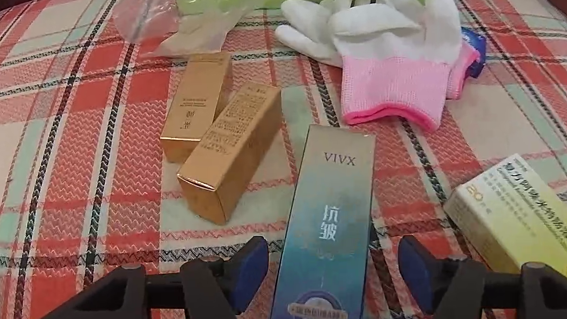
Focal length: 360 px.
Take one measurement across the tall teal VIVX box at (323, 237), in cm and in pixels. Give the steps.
True size ≈ 3.7 cm
Edge pixels: (286, 232), (368, 244)
Apparent size = √((368 − 286)² + (244 − 232)²) = 83 px
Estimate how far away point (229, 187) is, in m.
0.175
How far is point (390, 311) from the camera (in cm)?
16.3
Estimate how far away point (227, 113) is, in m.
0.195
